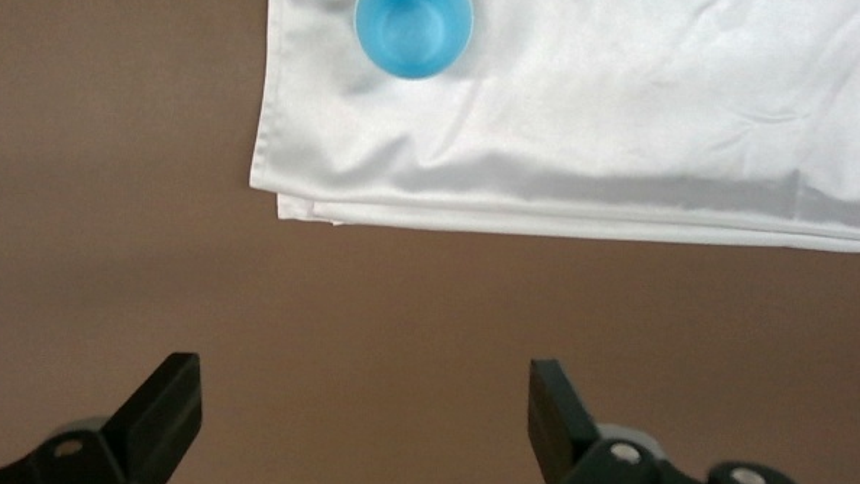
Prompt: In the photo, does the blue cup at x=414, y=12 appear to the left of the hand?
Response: No

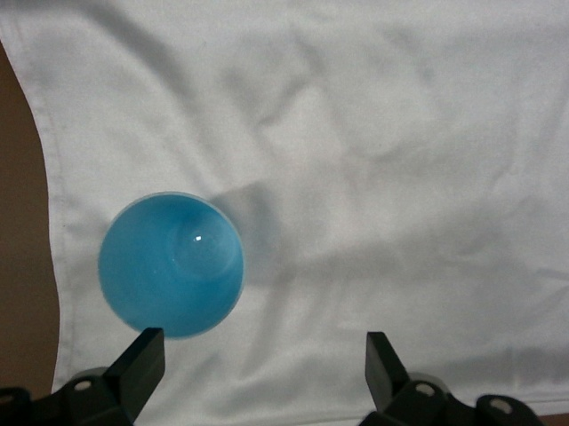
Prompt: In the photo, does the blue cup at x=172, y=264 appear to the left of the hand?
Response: Yes

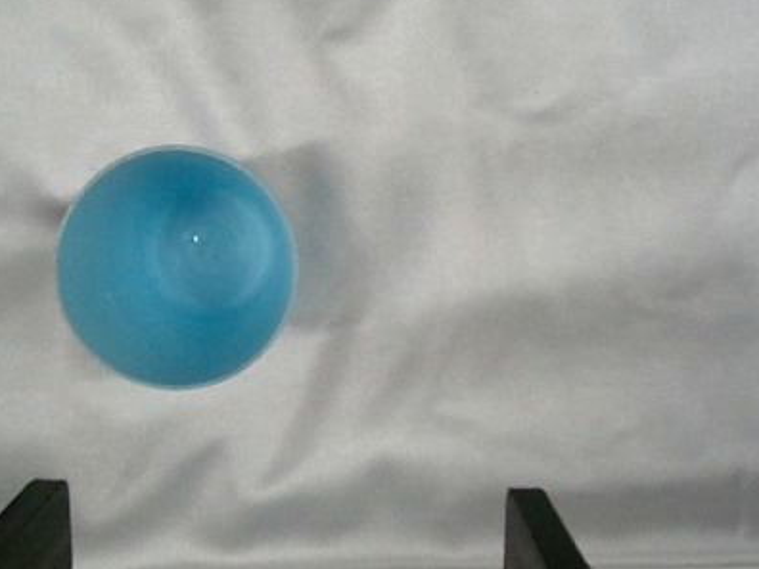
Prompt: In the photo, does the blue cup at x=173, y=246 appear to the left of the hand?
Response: Yes

